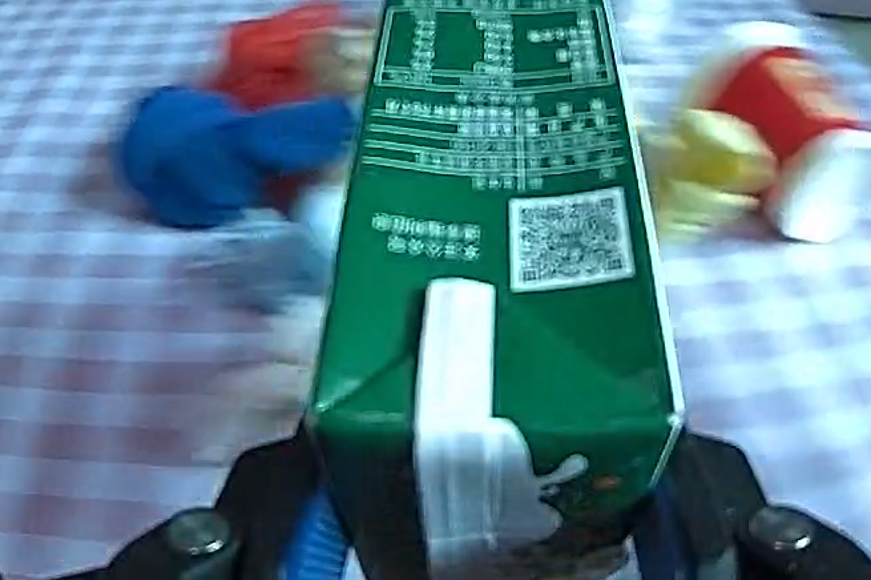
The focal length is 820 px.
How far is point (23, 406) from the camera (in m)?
0.227
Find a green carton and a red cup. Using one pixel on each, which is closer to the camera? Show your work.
Green carton: pixel (497, 221), depth ≈ 10.0 cm
Red cup: pixel (790, 128), depth ≈ 31.1 cm
Depths: 10.0 < 31.1
Answer: green carton
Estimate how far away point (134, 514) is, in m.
0.201
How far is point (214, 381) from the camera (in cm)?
24.9
